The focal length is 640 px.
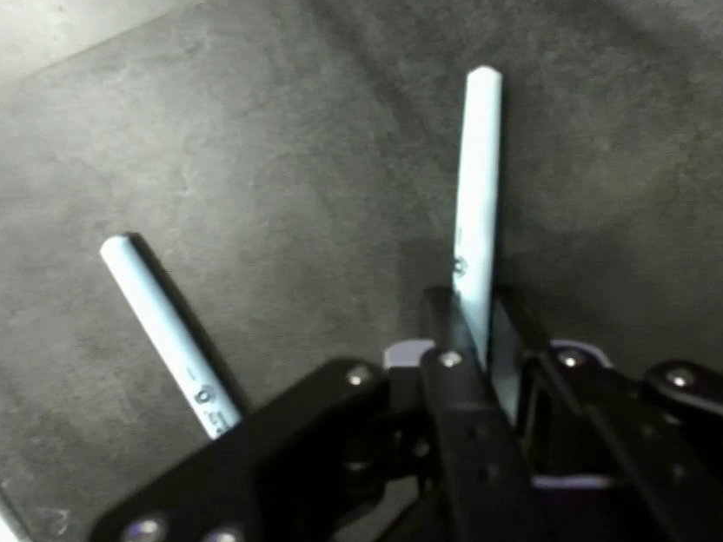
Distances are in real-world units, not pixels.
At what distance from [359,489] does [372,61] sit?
4.07 inches

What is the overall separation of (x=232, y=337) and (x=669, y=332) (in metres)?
0.125

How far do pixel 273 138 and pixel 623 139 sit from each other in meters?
0.091

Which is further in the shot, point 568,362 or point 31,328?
point 31,328

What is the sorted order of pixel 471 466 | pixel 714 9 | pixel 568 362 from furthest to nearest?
pixel 714 9 > pixel 568 362 > pixel 471 466

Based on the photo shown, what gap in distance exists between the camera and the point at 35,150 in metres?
0.176

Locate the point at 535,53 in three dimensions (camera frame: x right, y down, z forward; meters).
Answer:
(0.044, -0.055, 0.159)

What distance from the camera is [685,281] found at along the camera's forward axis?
0.174m

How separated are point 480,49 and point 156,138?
0.291 feet

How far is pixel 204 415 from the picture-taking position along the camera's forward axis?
7.55 inches

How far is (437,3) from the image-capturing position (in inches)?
6.17

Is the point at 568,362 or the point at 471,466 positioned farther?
the point at 568,362

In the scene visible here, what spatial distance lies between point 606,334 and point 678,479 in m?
0.098

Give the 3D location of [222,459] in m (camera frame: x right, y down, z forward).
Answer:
(-0.021, 0.028, 0.096)

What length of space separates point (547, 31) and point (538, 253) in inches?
2.25

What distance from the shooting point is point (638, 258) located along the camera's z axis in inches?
6.82

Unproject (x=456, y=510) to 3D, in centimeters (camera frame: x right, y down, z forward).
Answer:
(1.2, 2.9, 7.9)

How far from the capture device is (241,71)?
0.542ft

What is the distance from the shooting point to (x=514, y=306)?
0.155 meters

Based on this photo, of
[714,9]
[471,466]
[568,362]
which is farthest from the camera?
[714,9]

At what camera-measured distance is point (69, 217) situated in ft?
0.595

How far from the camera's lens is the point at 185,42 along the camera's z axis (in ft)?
0.538
